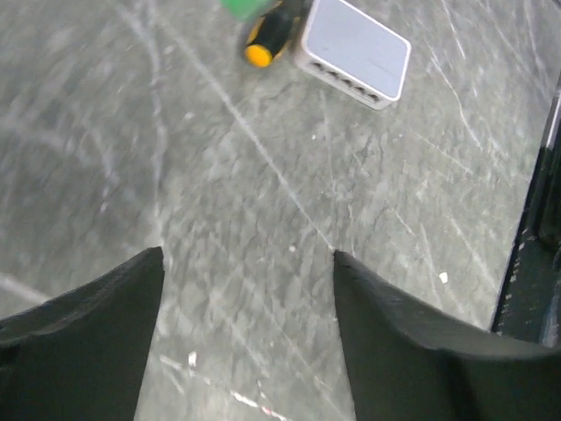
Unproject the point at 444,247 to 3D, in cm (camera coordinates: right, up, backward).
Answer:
(15.8, -3.6, -39.0)

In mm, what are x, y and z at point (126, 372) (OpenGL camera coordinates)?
(-43, -45, -108)

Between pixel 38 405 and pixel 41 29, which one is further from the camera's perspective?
pixel 41 29

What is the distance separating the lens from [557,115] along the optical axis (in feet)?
1.63

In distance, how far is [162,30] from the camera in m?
0.30

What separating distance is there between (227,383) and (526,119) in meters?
0.44

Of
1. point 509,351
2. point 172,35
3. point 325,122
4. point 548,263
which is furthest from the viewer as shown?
point 548,263

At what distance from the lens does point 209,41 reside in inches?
12.57

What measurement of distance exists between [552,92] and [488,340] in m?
0.55

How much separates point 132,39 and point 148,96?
4.6 cm

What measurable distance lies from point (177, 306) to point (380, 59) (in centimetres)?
27.4

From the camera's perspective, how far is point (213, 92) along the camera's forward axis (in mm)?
314

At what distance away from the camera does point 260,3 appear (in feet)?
1.13

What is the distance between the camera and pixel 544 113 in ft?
1.61

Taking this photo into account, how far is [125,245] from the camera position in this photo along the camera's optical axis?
0.27 m

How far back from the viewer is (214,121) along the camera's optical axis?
31.1 cm

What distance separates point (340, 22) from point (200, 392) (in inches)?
12.60

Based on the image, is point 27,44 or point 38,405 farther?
point 27,44

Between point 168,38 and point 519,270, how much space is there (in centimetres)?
40.8

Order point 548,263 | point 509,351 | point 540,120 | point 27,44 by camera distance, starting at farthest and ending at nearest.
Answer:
point 540,120 > point 548,263 > point 27,44 > point 509,351

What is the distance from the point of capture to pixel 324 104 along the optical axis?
356mm

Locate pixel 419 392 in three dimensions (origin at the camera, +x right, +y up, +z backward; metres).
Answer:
(0.023, -0.031, -0.067)

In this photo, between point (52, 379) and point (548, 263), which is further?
point (548, 263)
